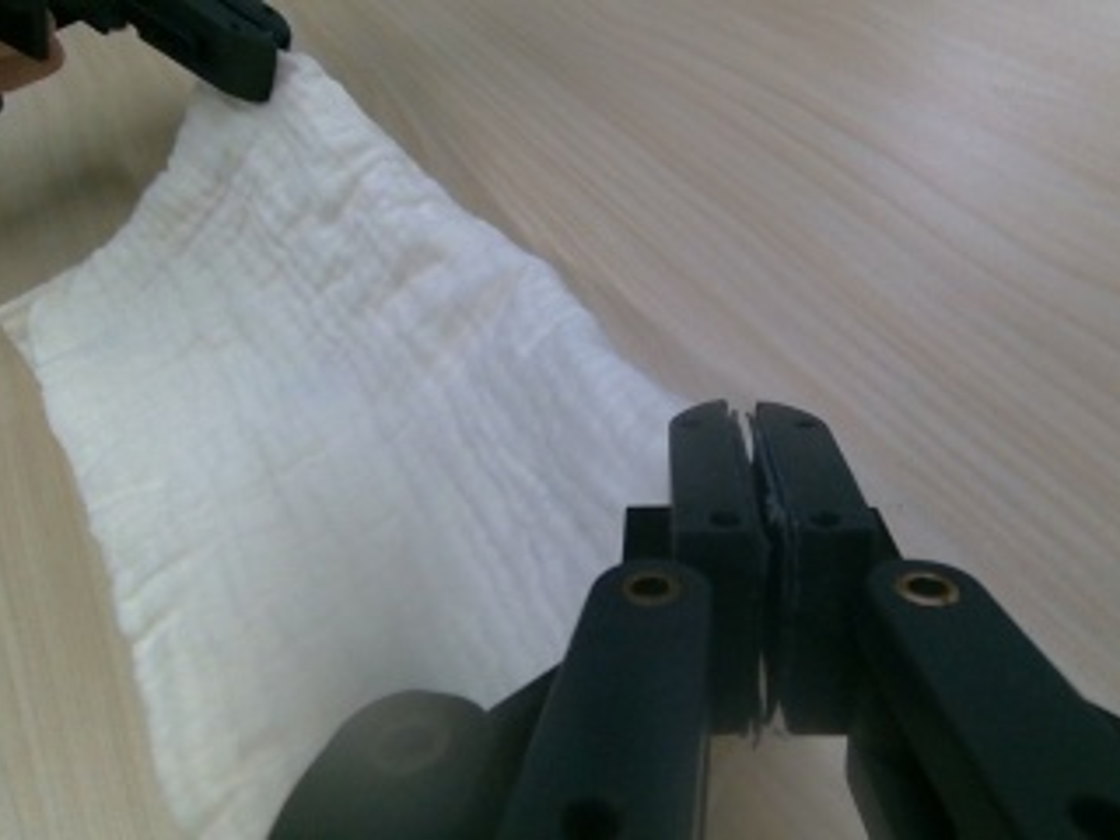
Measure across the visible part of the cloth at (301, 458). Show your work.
Actual size: about 14.6 cm
Edge pixels: (130, 645), (504, 238)
Size in the image = sqrt((504 - 130)^2 + (645 - 238)^2) = 553 px
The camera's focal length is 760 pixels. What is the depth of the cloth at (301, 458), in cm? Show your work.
Depth = focal length * actual size / size in the image = 760 * 14.6 / 553 = 20.1 cm
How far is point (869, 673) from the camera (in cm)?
7.3
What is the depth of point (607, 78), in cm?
30.3
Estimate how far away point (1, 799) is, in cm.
17.1
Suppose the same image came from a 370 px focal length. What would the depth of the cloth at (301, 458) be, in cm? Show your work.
Depth = focal length * actual size / size in the image = 370 * 14.6 / 553 = 9.8 cm
